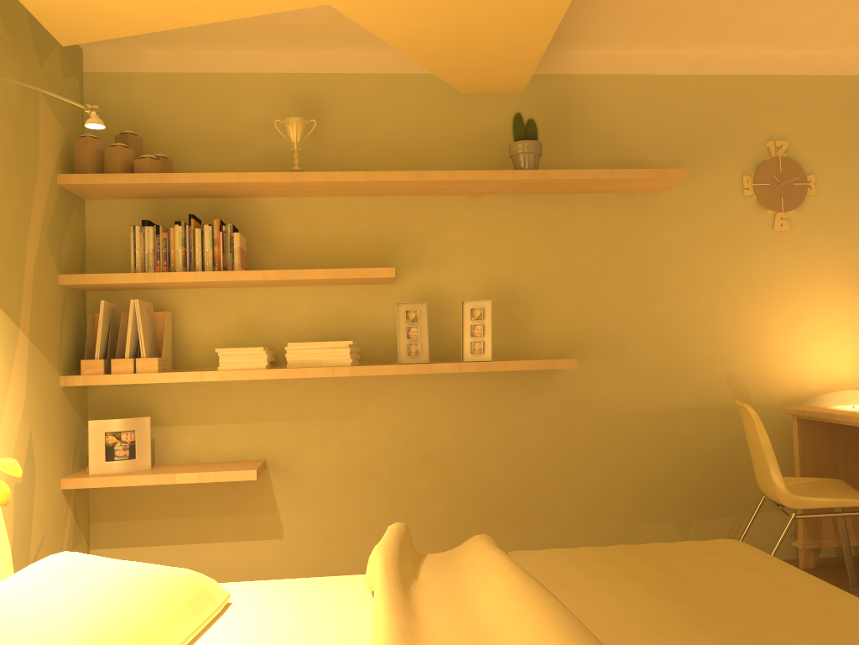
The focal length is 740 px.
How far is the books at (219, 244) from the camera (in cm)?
315.1
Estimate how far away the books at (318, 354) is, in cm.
316.0
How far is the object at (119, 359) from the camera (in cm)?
309.0
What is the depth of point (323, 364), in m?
3.158
